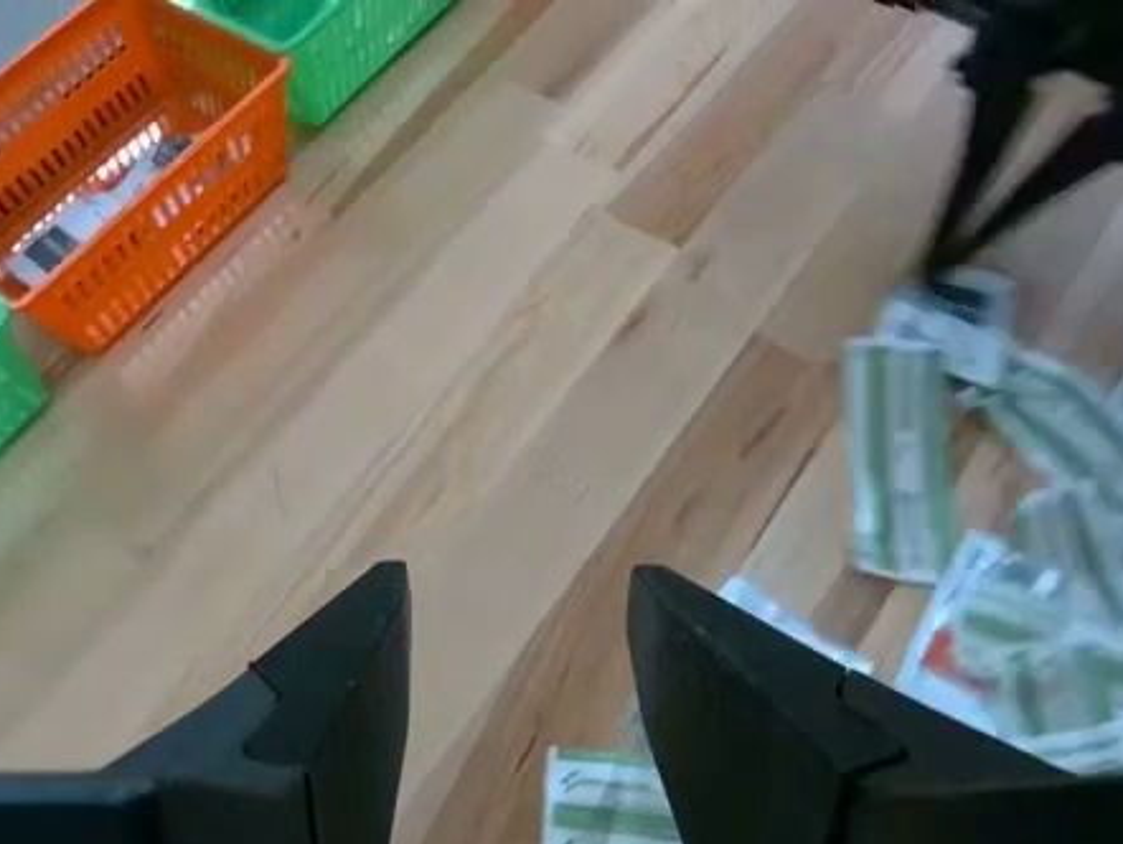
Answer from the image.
Q1. From where this photo was taken, how far away is the white packet at [895, 390]?
A1. 12 inches.

